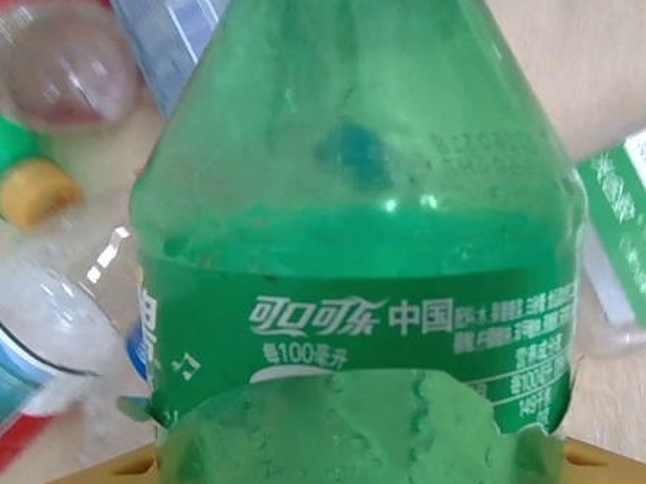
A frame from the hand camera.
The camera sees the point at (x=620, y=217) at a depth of 15.7 centimeters.
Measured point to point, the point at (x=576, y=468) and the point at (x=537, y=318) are 2.6 centimeters apart.
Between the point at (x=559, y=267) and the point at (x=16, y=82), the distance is 22.5 centimeters.
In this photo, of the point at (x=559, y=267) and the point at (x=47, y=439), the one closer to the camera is the point at (x=559, y=267).
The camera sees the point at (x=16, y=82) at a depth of 22.4 centimeters.
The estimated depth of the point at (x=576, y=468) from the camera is 7.3 centimeters.
